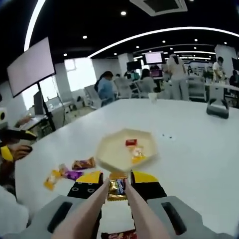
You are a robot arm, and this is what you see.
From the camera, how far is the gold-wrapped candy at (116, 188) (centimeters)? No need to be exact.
I'd say 8 centimeters.
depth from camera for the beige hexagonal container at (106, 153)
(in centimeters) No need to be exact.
Its depth is about 36 centimeters.
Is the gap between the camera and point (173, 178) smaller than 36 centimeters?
Yes.
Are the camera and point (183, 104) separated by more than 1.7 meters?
No.
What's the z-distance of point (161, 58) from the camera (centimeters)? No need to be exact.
Point (161, 58) sits about 229 centimeters away.
